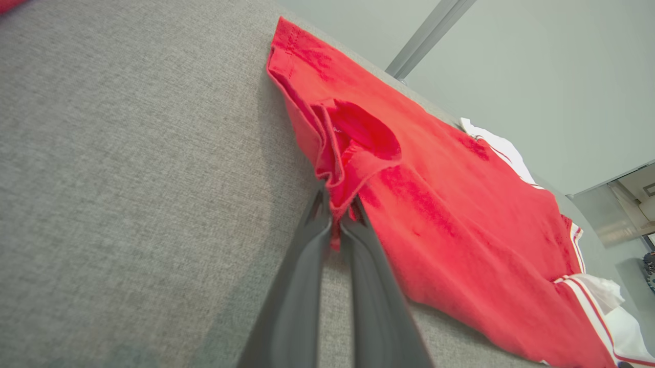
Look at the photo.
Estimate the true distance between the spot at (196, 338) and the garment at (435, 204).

0.159 metres

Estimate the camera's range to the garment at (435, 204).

0.180 metres

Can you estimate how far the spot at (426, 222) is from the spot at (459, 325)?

0.064 metres

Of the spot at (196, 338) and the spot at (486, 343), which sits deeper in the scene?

The spot at (486, 343)

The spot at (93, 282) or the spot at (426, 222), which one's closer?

The spot at (93, 282)

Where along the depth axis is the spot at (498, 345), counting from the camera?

0.154 metres

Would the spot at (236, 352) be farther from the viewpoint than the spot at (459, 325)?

No

